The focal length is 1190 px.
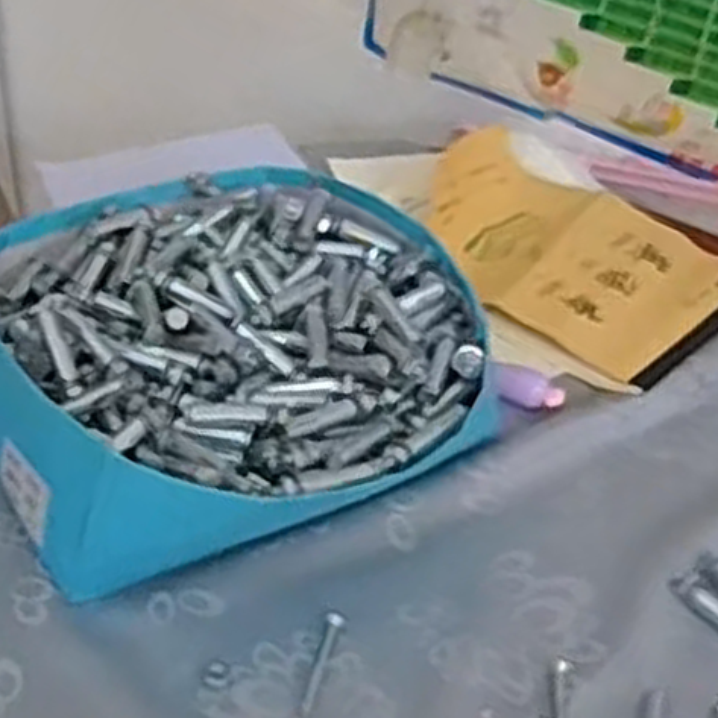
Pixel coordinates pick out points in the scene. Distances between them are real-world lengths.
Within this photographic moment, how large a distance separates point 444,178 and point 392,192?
4.2 centimetres

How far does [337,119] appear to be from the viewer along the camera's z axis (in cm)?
109.4

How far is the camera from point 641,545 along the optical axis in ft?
2.20

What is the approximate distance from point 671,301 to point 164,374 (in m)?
0.38

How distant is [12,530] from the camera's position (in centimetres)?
62.6

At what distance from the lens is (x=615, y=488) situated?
2.309 feet

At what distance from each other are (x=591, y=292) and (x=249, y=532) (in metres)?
0.32

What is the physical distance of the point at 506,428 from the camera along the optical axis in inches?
28.60

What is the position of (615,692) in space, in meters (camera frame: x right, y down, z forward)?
(0.119, 0.156, 0.591)

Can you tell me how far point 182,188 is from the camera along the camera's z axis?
0.77 m

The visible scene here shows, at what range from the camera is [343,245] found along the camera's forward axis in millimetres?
731

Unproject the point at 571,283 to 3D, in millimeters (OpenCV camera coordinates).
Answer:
(143, -53, 833)

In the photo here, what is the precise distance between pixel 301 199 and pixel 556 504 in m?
0.24

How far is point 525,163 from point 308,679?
1.697 feet

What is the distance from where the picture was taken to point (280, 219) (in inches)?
29.30

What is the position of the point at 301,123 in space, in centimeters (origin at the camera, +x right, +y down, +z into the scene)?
(-5.5, -22.5, 112.7)

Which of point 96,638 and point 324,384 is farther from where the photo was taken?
point 324,384

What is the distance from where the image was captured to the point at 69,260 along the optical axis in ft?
2.27

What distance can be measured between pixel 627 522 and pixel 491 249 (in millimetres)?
268
